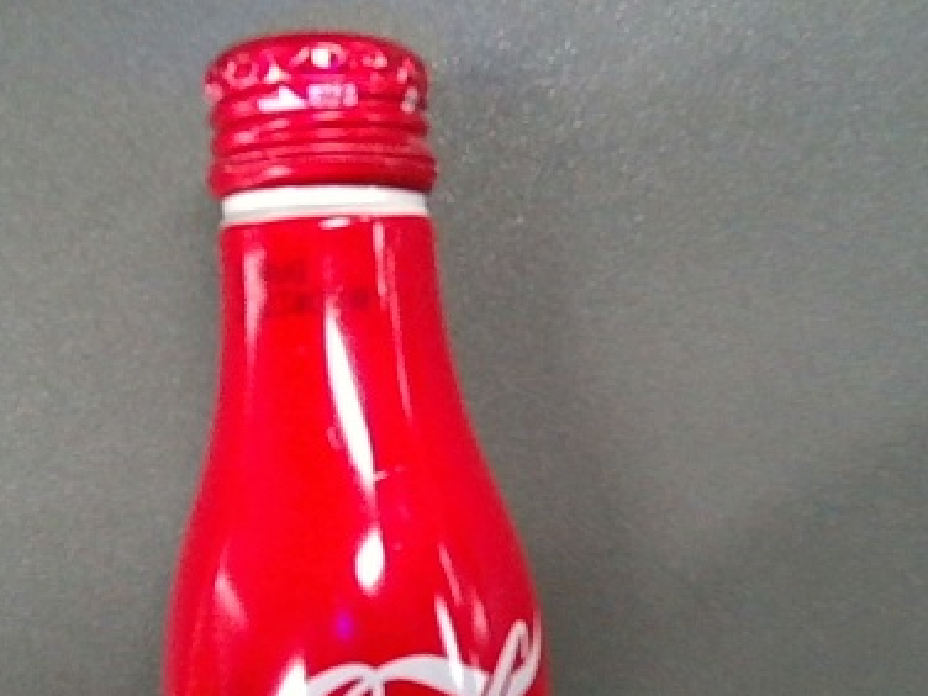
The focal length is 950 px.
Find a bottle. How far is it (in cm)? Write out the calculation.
Location: (359, 672)
Edge pixels: (183, 546), (519, 546)
Span in pixels = 519 - 183 = 336 px
Actual span ≈ 4.1 cm
Distance from the camera = focal length · actual span / span in pixels = 950 · 4.1 / 336 = 11.6 cm
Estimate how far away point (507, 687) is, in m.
0.113
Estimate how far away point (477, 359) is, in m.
0.152
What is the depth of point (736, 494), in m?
0.157
